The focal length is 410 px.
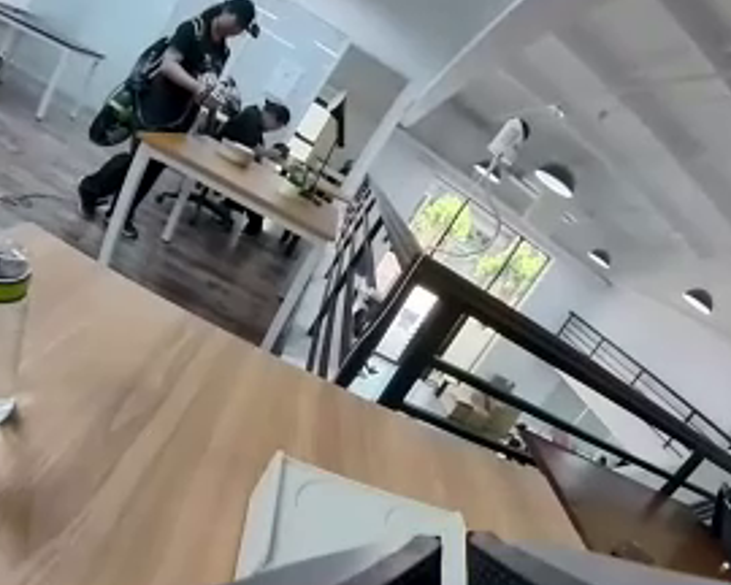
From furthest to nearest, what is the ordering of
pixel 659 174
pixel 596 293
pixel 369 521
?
pixel 596 293 → pixel 659 174 → pixel 369 521

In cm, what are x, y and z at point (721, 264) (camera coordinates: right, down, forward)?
(533.8, -56.1, 477.6)

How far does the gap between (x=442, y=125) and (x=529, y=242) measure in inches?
98.79

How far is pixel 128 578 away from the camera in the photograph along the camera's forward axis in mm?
285

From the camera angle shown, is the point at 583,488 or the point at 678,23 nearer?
the point at 583,488

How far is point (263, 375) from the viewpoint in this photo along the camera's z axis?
0.68 m

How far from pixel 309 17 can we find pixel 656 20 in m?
3.84

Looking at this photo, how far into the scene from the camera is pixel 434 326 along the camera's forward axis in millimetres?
1085

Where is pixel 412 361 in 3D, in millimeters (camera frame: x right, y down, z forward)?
(128, 191, 1114)

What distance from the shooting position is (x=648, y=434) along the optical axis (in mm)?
4966

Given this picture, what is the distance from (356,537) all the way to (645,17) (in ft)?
13.86

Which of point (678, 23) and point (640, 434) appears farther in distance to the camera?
point (640, 434)

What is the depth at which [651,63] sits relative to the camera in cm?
313.7

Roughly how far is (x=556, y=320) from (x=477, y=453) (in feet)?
21.75

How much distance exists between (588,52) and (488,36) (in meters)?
2.51

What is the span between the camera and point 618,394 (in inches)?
46.56

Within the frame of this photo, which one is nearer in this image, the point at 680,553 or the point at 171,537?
the point at 171,537

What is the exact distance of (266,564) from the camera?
0.960 ft

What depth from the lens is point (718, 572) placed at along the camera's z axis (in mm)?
802

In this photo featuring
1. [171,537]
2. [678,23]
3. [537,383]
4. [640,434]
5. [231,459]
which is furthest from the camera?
[537,383]

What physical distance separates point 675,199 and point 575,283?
238.8 cm

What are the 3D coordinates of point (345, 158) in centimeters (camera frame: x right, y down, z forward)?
(-30.6, -182.3, 555.3)

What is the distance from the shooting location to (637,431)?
512.6 cm
